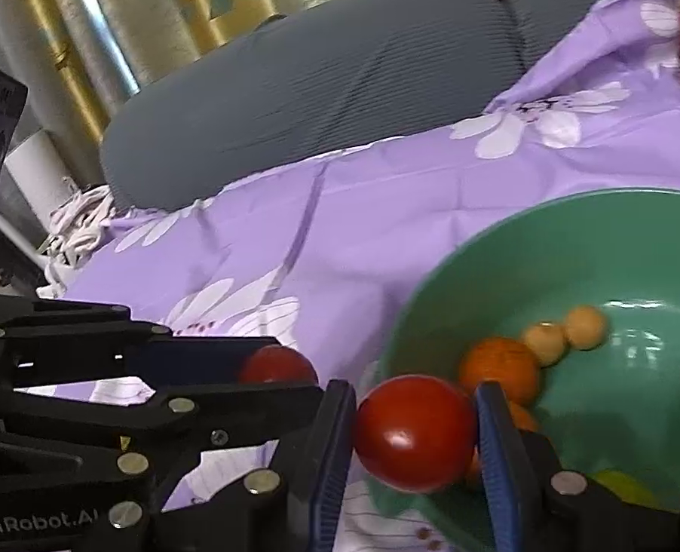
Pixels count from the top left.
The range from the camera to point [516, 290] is 25.1 cm.
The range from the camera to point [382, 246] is 39.6 cm.
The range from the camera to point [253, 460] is 26.6 cm.
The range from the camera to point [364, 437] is 10.8 cm.
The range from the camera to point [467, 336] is 24.3 cm.
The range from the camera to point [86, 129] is 120.4 cm.
